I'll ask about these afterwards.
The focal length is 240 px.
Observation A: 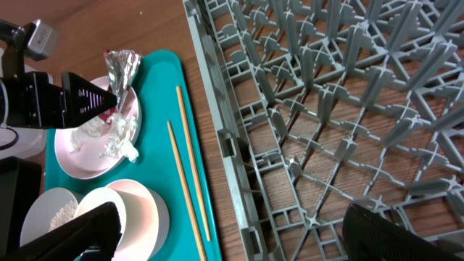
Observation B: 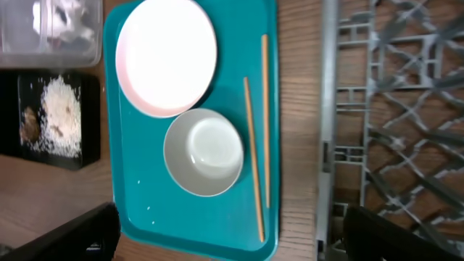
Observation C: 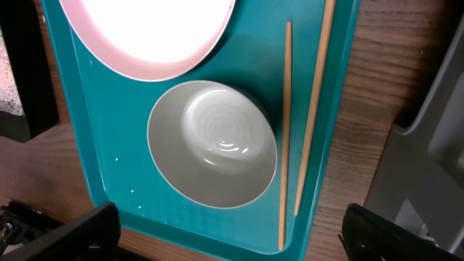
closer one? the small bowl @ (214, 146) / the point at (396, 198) The point at (396, 198)
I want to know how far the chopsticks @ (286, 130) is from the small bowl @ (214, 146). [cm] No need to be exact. 8cm
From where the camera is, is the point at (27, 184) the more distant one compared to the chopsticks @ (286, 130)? Yes
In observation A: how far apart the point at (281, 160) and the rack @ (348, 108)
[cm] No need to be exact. 11cm
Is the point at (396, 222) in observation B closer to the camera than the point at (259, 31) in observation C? No
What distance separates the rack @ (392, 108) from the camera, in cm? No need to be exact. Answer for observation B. 27cm
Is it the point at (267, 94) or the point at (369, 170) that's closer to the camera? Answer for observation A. The point at (369, 170)
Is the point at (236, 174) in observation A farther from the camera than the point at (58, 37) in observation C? No
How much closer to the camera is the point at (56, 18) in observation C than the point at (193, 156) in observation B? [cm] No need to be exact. 11cm
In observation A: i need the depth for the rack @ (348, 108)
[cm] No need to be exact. 30cm
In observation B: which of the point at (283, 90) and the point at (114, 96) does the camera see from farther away The point at (114, 96)
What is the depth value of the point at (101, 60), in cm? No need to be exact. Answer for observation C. 24cm
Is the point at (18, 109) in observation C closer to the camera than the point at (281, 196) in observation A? No
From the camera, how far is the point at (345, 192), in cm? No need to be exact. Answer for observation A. 27cm
